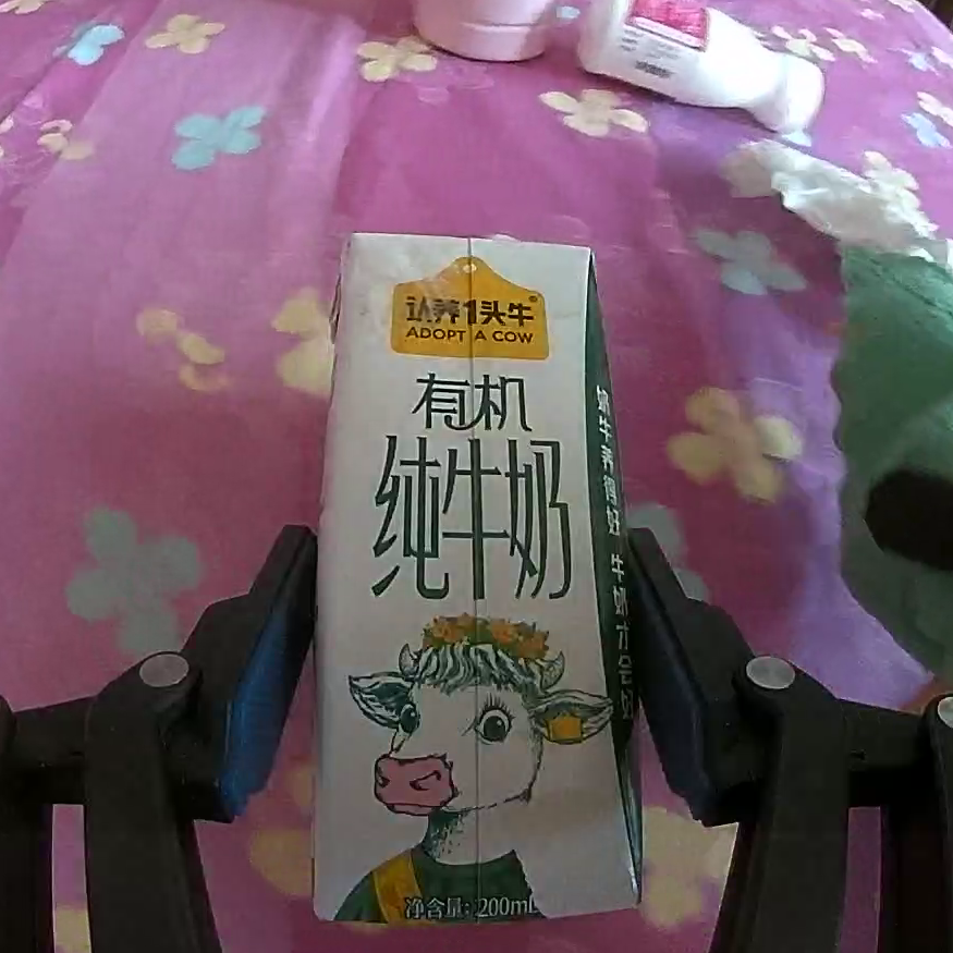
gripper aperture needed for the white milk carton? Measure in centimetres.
4.5 cm
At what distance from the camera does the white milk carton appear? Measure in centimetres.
8.2 cm
